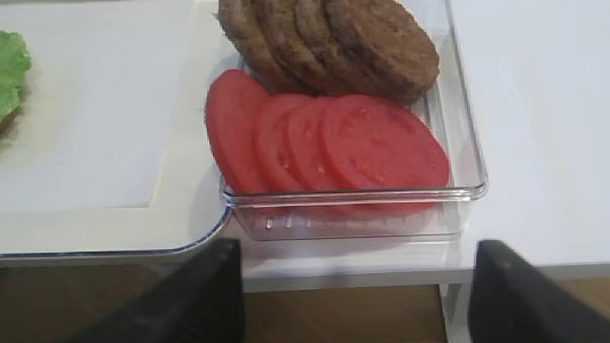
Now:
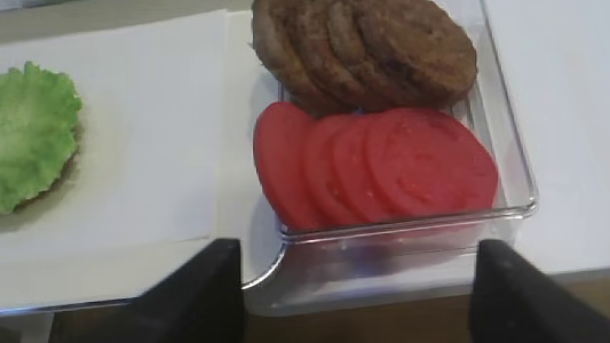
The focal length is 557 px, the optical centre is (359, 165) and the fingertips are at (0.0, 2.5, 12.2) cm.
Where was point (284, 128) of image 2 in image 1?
[240, 97]
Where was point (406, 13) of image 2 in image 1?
[374, 8]
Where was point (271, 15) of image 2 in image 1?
out of view
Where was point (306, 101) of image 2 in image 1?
[265, 77]
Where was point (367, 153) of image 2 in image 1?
[322, 131]
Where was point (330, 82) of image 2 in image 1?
[291, 61]
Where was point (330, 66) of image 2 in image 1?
[293, 44]
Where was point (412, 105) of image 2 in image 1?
[372, 94]
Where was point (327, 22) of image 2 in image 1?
[295, 6]
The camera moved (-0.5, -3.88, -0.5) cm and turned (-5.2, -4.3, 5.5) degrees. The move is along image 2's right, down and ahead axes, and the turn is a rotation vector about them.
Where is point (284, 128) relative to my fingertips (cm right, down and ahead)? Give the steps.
Match in image 1: (240, 97)
Lens distortion: small
Without the rotation = (240, 97) rotated by (5.2, 4.3, -5.5) degrees = (273, 56)
Parallax in y = 56 − 128 = -72 px
Pixels from centre = 56 − 165 = -109 px
Depth = (focal length × move down − pixels from centre × move ahead) ÷ parallax = (557 × (-3.88) − (-109) × (-0.5)) ÷ (-72) = (-2161.16 − 54.5) ÷ (-72) = -2215.66 ÷ (-72) = 30.8 cm
Right of the camera = (x − centre x) × depth ÷ focal length = (284 − 359) × 30.8 ÷ 557 = -4.1 cm
Down from the camera = (y − centre y) × depth ÷ focal length = (128 − 165) × 30.8 ÷ 557 = -2.0 cm
From the fingertips = (right, down, depth) − fingertips = (-4.1, -2.0, 30.8) − (0.0, 2.5, 12.2) = (-4.1, -4.5, 18.6) cm
Would the fingertips close on that exact spot? no
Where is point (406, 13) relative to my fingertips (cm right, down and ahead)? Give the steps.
Match in image 1: (374, 8)
Lens distortion: small
Without the rotation = (374, 8) rotated by (5.2, 4.3, -5.5) degrees = (399, -52)
Parallax in y = -52 − 13 = -65 px
Pixels from centre = -52 − 165 = -217 px
Depth = (focal length × move down − pixels from centre × move ahead) ÷ parallax = (557 × (-3.88) − (-217) × (-0.5)) ÷ (-65) = (-2161.16 − 108.5) ÷ (-65) = -2269.66 ÷ (-65) = 34.9 cm
Right of the camera = (x − centre x) × depth ÷ focal length = (406 − 359) × 34.9 ÷ 557 = 2.9 cm
Down from the camera = (y − centre y) × depth ÷ focal length = (13 − 165) × 34.9 ÷ 557 = -9.5 cm
From the fingertips = (right, down, depth) − fingertips = (2.9, -9.5, 34.9) − (0.0, 2.5, 12.2) = (2.9, -12.0, 22.7) cm
Would the fingertips close on that exact spot? no
